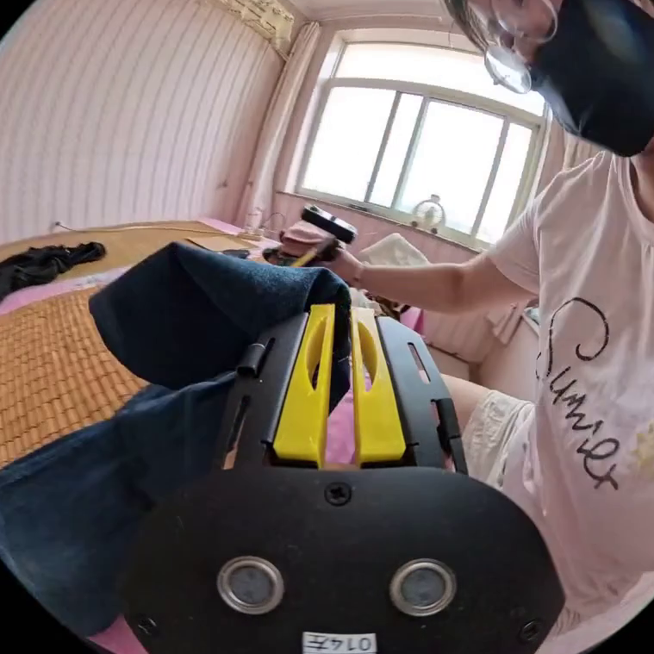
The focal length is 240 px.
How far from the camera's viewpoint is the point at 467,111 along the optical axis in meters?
1.157

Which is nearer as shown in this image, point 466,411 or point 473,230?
point 466,411

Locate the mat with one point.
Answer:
[17,373]

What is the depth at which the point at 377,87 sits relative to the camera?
135.2cm

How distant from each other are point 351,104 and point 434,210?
3.929 feet

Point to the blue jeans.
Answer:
[189, 304]

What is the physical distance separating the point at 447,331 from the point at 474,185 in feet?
3.810

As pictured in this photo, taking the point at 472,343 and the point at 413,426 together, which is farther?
the point at 472,343

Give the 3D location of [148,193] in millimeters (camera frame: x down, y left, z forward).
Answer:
(-891, 1282, 1282)

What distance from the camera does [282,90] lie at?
1437mm

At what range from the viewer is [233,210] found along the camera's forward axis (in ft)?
6.552

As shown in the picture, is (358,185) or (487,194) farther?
(358,185)

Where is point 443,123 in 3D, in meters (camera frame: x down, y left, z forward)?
(-1.521, -0.857, 1.281)

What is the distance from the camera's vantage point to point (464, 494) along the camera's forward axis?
45mm

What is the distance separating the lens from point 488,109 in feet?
3.457

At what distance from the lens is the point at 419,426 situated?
68mm

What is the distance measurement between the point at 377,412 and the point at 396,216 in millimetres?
1971

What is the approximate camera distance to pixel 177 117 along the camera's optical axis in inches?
43.66

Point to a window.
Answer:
(422, 149)

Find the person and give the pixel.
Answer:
(638, 364)
